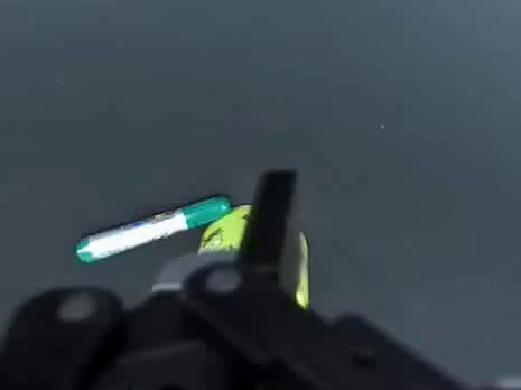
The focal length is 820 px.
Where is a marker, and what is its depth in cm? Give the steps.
Pixel: (101, 245)
Opposite edges: (76, 253), (229, 202)
Apparent span = √((229 - 76)² + (253 - 202)²) = 161 px
Physical span ≈ 12.1 cm
Distance from the camera = focal length · physical span / apparent span = 820 · 12.1 / 161 = 61.6 cm
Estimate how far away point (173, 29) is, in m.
0.585
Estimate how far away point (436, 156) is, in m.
0.631
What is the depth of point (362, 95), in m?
0.611
